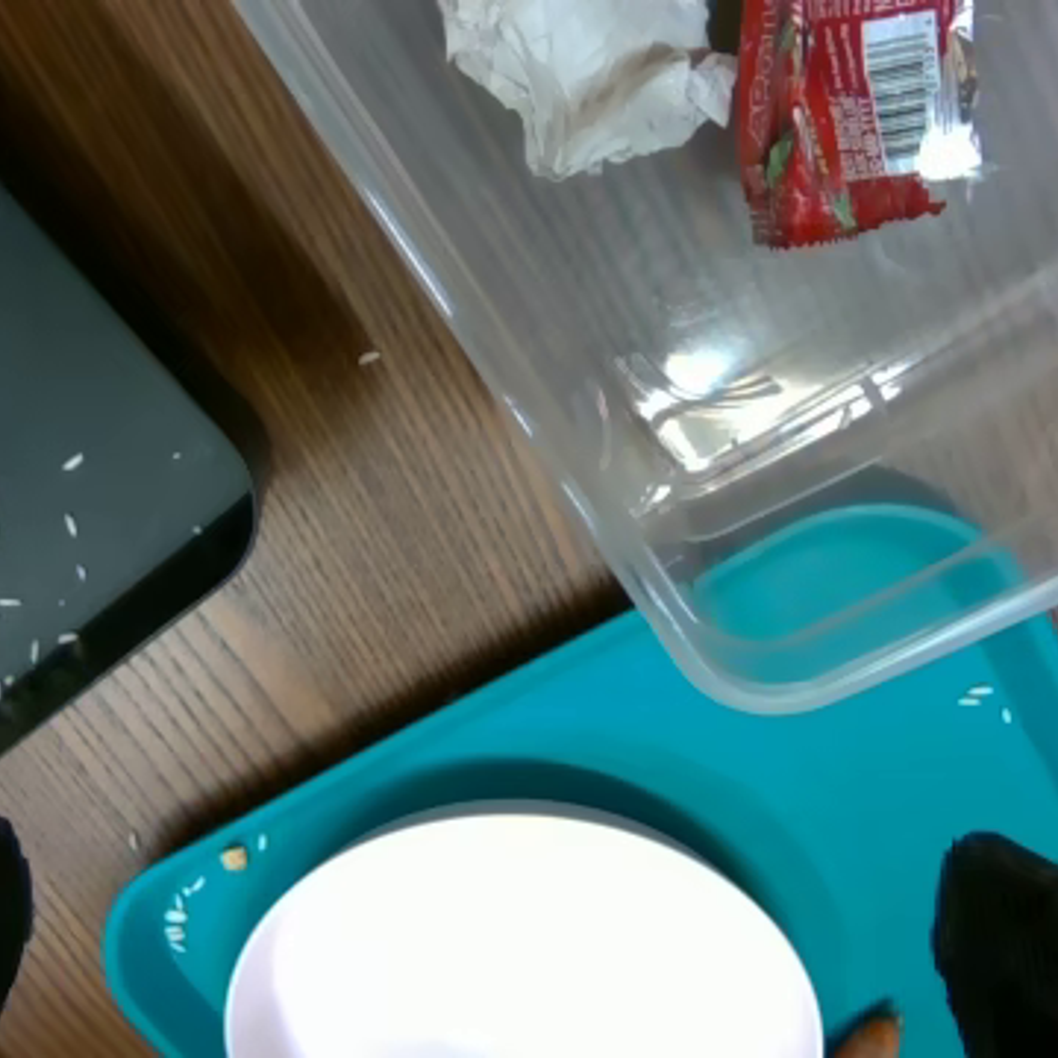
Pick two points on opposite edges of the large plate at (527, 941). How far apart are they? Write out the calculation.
True size ≈ 15.8 cm
Edge pixels: (254, 930), (780, 930)
Size in pixels = 780 − 254 = 526 px
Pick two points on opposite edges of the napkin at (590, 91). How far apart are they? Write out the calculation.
True size ≈ 5.2 cm
Edge pixels: (483, 91), (730, 91)
Size in pixels = 730 − 483 = 247 px
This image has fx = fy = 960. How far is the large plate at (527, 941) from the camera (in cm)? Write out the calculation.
Distance = focal length × true size / size in pixels = 960 × 15.8 / 526 = 28.8 cm
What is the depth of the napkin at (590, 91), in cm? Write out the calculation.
Distance = focal length × true size / size in pixels = 960 × 5.2 / 247 = 20.2 cm
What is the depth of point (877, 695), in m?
0.27
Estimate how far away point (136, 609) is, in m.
0.27
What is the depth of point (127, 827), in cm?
30.6
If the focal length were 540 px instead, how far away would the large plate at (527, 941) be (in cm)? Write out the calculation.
Distance = focal length × true size / size in pixels = 540 × 15.8 / 526 = 16.2 cm
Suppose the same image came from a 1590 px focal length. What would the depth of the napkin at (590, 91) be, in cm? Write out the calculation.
Distance = focal length × true size / size in pixels = 1590 × 5.2 / 247 = 33.5 cm
